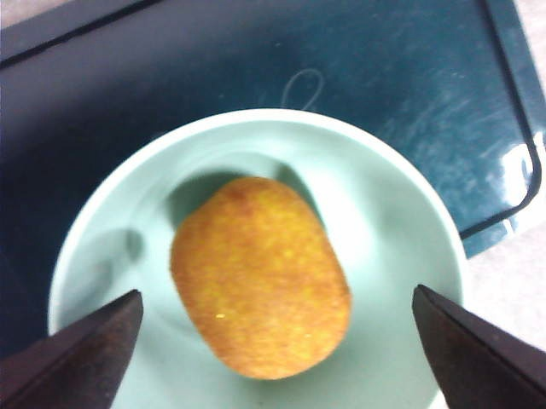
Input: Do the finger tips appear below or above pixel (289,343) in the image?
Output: above
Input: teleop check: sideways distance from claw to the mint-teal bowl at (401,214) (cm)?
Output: 4.1 cm right
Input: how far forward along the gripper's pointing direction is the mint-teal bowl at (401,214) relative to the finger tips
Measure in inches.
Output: around 0.8 in
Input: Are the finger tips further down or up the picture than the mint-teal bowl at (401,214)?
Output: down
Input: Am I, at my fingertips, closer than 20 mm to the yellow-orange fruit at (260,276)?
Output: yes
